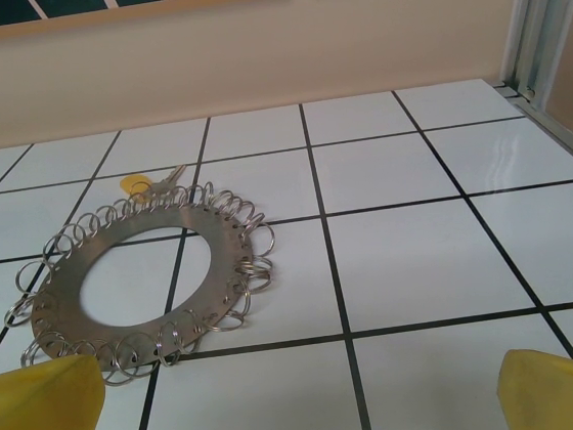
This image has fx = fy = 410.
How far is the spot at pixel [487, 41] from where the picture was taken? About 17.8in.
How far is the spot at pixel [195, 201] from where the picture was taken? About 12.6in.
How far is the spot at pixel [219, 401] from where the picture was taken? About 7.3in.
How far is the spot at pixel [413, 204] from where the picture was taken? About 11.0in.
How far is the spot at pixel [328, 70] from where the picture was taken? About 18.1in.
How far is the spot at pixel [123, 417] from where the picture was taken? About 7.3in.
